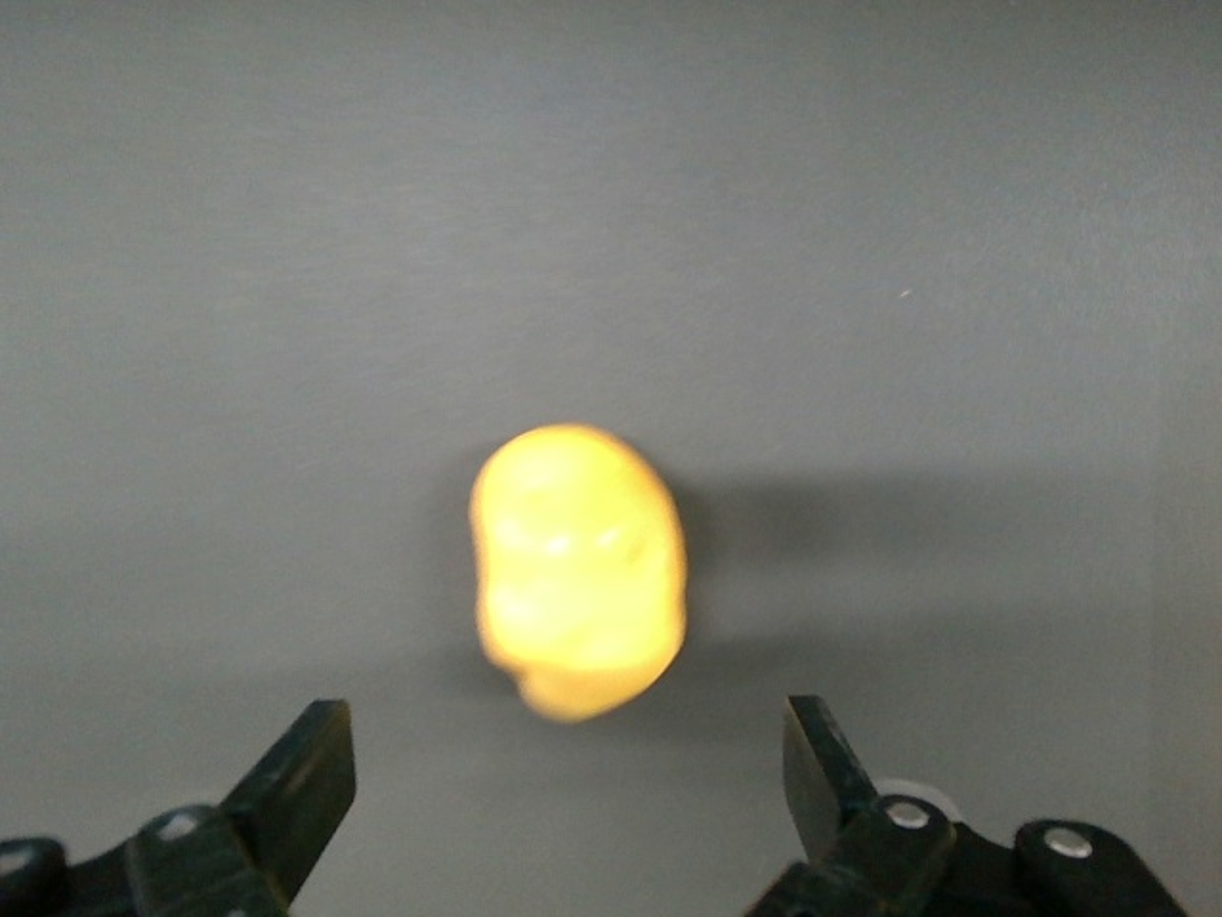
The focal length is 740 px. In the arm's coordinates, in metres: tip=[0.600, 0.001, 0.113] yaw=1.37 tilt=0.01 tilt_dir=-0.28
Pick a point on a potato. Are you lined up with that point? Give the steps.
Potato: pixel (579, 572)
Where the gripper would land: (583, 651)
Gap right in the picture ≈ -0.001 m
Gap up in the picture ≈ 0.025 m
Picture right, in the arm's axes = (cos(yaw), sin(yaw)) = (cos(1.37), sin(1.37)) = (0.199, 0.980)
Picture up, in the arm's axes = (-sin(yaw), cos(yaw)) = (-0.980, 0.199)
Move = gap right × picture right + gap up × picture up = -0.001 × (0.199, 0.980) + 0.025 × (-0.980, 0.199) = (-0.025, 0.004) m
New position = tip + move = (0.600, 0.001) + (-0.025, 0.004) = (0.575, 0.005) m
Length of the move = √((-0.025)² + 0.004²) = 0.025 m
Lined up (within 0.02 m)? 0.025 ≥ 0.02, so no
